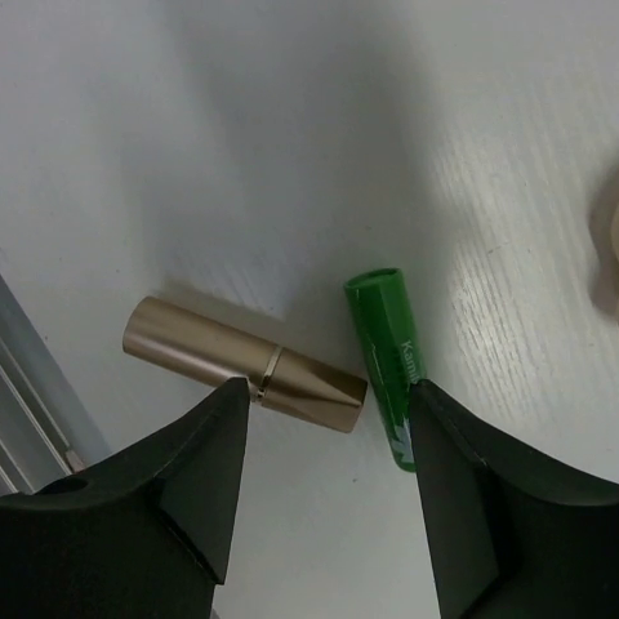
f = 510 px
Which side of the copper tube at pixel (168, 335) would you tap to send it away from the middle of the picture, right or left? Right.
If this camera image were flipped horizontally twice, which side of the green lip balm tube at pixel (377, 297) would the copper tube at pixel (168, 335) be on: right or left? Left.
